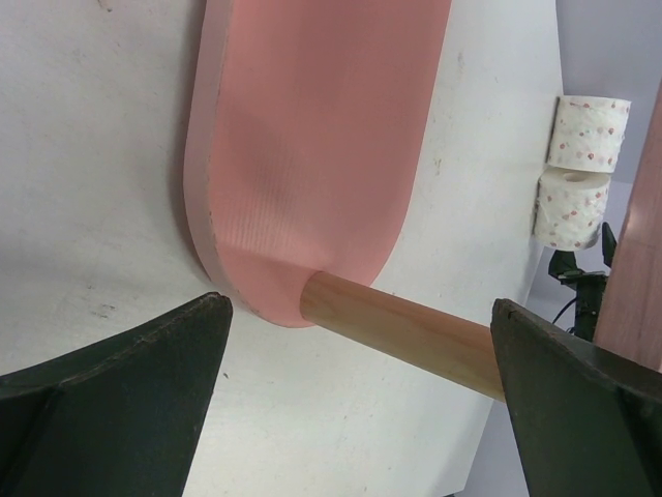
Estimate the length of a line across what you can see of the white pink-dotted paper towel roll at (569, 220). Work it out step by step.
Real span ≈ 14.3 cm
Edges: (566, 250), (575, 171)
Apparent span = sqrt((575 - 566)^2 + (250 - 171)^2) = 80 px
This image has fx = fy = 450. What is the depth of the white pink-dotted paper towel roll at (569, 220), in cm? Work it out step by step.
Distance = focal length * real span / apparent span = 450 * 14.3 / 80 = 80.4 cm
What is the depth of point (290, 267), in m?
0.237
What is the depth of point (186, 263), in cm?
21.5
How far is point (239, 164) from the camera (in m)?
0.194
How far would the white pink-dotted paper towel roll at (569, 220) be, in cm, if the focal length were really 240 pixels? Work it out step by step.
Distance = focal length * real span / apparent span = 240 * 14.3 / 80 = 42.9 cm
